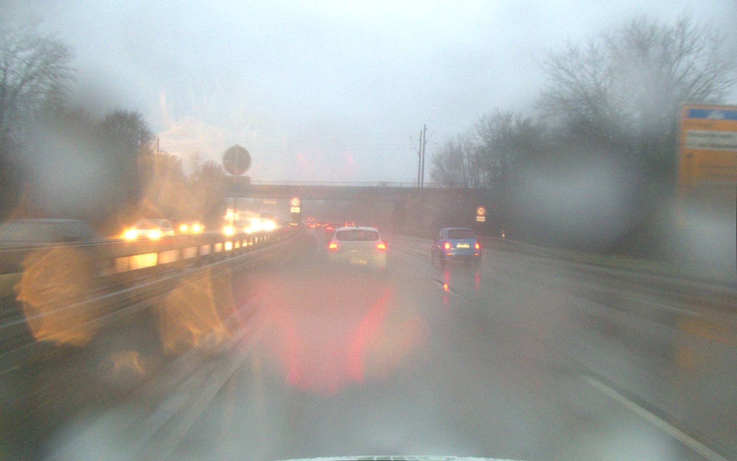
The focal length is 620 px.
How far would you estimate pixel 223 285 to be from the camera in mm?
14436

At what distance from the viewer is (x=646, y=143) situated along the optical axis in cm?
2222

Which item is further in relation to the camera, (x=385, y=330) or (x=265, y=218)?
(x=265, y=218)

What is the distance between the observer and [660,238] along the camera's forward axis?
876 inches

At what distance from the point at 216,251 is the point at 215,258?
151 mm

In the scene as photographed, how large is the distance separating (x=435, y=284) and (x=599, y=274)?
5985 millimetres

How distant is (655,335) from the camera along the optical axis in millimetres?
22081

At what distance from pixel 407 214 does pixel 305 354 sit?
9245mm

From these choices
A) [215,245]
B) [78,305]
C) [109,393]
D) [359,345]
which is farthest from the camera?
[359,345]

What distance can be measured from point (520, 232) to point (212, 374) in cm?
4538

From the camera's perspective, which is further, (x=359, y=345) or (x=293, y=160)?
(x=293, y=160)

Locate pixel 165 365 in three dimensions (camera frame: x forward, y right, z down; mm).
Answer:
(6426, -2170, 1367)

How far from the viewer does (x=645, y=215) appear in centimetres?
2248

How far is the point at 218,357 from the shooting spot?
7.41 metres

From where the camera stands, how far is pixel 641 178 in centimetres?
2242

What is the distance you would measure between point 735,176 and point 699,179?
3.96ft

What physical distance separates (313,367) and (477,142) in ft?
148

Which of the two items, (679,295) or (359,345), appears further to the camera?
(679,295)

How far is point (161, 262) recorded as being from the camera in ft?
31.5

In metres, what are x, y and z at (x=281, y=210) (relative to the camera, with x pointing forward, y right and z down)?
(50.00, -7.54, -1.24)

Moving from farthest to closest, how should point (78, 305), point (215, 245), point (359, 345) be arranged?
point (359, 345) → point (215, 245) → point (78, 305)

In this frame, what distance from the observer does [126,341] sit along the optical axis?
7.21 m

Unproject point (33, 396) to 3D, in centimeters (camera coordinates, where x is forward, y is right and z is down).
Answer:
(503, -277, 131)
